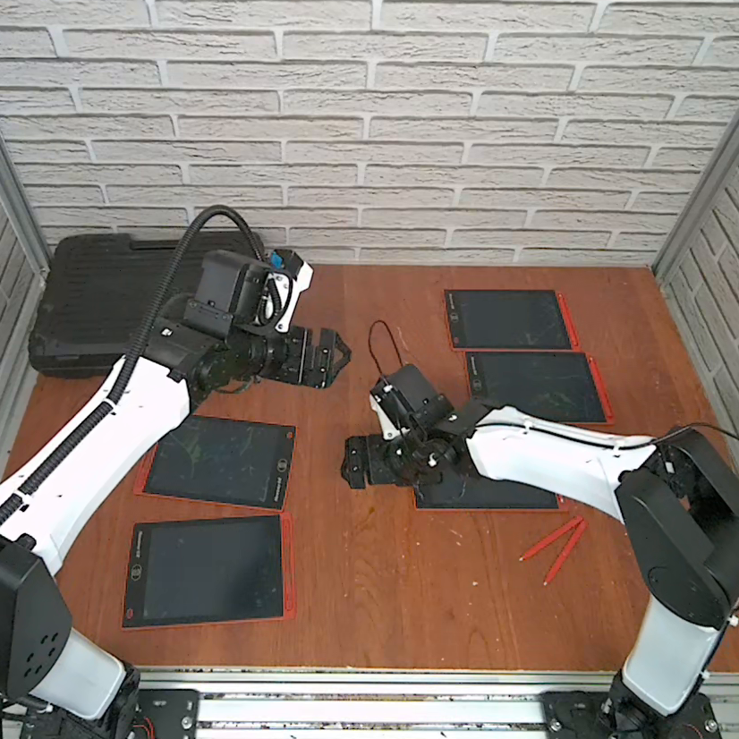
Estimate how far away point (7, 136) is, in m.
1.055
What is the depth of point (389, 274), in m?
1.227
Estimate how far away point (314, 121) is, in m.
1.041
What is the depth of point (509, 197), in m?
1.156
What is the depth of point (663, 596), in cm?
51.3
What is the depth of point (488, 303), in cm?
118.0
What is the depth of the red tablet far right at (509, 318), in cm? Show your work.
Physical span ≈ 22.4 cm
Opposite edges: (446, 318), (572, 318)
Span in the image = 572 - 446 = 126 px
Focal length ≈ 650 px
Depth = focal length * physical span / span in the image = 650 * 22.4 / 126 = 115.6 cm
